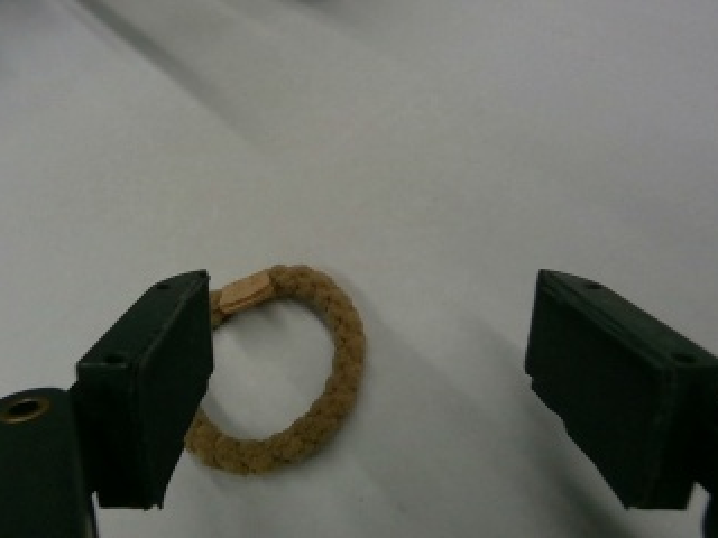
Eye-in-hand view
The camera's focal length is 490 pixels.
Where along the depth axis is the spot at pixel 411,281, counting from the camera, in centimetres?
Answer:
It's 13.7 cm away.
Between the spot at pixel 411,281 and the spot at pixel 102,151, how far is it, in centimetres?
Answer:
approx 14.0 cm
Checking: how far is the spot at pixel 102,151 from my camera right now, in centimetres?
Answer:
19.0 cm or so.
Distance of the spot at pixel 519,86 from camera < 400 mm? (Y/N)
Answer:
Y
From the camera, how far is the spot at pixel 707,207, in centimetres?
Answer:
Depth: 13.6 cm.
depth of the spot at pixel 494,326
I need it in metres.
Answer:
Around 0.126 m.
